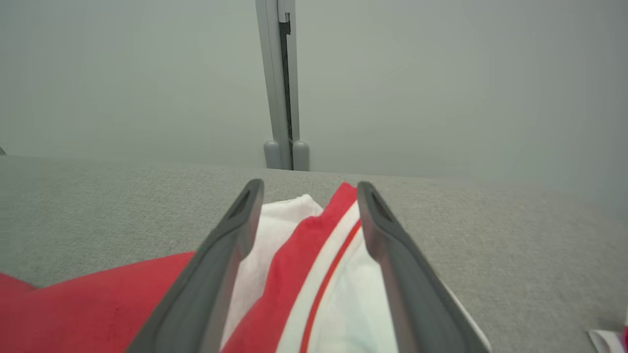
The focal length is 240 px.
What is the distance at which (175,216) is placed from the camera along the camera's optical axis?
0.231m

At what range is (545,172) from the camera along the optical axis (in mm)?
522

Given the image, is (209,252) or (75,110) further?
(75,110)

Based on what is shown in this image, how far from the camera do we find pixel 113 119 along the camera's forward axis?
1.943 feet

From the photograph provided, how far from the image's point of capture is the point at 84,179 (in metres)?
0.292

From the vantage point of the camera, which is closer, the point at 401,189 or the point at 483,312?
the point at 483,312

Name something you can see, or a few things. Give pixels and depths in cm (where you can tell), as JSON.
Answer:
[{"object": "pale wall", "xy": [441, 73], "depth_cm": 44.6}, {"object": "garment", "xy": [304, 274]}]

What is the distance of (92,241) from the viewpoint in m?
0.204

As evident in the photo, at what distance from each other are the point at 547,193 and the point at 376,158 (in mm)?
335

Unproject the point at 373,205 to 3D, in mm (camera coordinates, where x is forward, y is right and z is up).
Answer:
(91, 23, -12)

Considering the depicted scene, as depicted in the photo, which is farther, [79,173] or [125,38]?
[125,38]

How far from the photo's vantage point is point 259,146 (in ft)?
1.926

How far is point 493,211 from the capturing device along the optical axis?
239 millimetres

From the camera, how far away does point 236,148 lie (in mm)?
597

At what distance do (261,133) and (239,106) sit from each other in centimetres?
7.6

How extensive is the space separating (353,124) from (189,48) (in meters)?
0.368

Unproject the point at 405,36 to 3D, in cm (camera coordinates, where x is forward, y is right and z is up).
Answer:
(42.0, 16.6, 24.4)

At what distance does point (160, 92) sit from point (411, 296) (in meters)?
0.636
